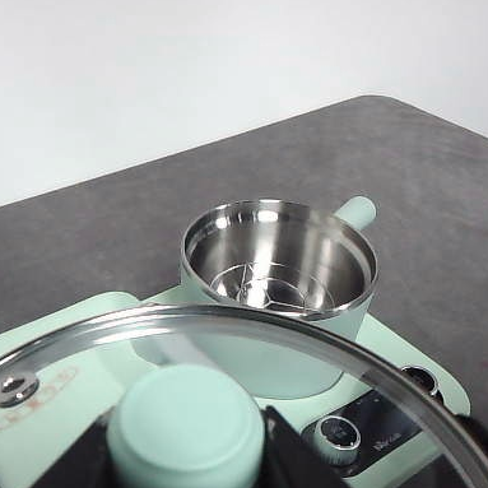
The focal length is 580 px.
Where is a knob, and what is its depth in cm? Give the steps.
Pixel: (337, 437)
Opposite edges: (314, 440), (359, 440)
Size in the image = 359 - 314 = 45 px
True size ≈ 3.3 cm
Distance = focal length * true size / size in the image = 580 * 3.3 / 45 = 42.5 cm
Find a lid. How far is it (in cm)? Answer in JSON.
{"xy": [165, 382], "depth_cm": 11.8}
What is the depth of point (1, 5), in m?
0.633
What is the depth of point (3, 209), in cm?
75.8
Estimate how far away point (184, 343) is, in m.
0.195
